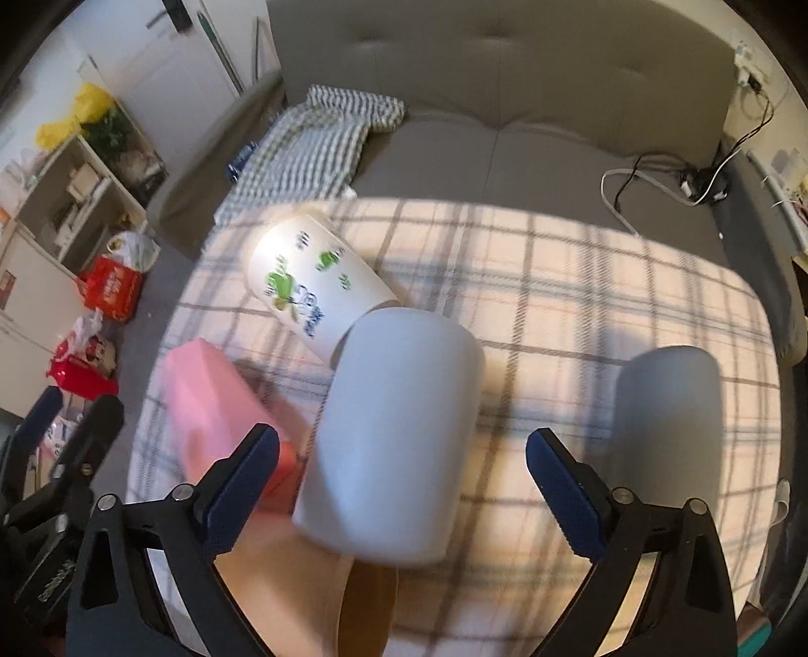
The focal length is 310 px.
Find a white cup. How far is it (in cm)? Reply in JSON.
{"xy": [304, 270], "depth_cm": 15.0}
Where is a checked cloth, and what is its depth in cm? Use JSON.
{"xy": [559, 299], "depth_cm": 18.8}
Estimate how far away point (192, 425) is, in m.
0.129
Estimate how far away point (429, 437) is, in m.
0.111
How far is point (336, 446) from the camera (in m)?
0.113
